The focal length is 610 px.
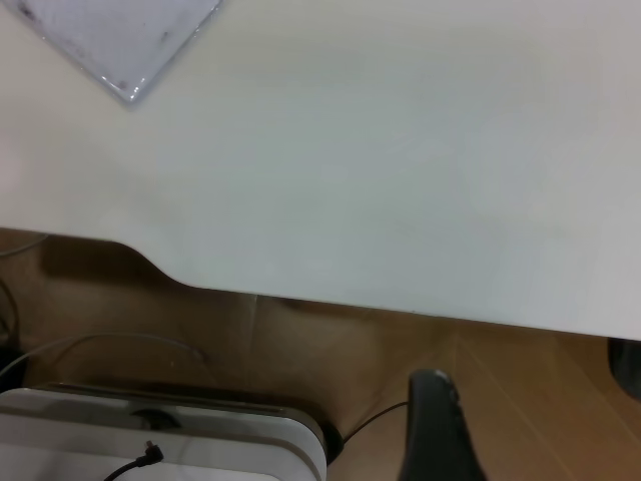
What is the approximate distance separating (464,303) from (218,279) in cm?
17.2

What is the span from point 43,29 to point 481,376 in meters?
0.842

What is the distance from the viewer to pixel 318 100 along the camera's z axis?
438mm

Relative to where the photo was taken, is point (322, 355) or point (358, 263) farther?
point (322, 355)

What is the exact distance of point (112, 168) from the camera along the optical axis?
43.8 centimetres

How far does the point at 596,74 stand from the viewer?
0.433 m

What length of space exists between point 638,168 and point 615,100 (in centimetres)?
5.1

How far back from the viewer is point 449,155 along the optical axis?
1.420ft

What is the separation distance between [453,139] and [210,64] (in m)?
0.182

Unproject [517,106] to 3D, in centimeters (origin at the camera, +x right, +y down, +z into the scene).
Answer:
(14.3, -9.8, 43.3)

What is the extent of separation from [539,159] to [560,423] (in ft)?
2.436

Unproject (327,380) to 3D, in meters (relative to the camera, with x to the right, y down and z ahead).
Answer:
(0.020, 0.226, 1.024)

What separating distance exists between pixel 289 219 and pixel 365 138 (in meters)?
0.079

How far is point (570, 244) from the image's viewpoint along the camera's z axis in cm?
42.6

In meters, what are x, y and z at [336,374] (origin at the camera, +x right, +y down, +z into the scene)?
(0.035, 0.216, 1.024)

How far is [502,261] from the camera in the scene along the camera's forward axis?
0.426 m

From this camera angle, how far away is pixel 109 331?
1.031 meters

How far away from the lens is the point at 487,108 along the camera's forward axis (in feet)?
1.424

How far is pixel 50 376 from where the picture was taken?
3.384 feet

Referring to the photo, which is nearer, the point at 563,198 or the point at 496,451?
the point at 563,198

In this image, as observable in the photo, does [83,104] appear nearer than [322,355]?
Yes
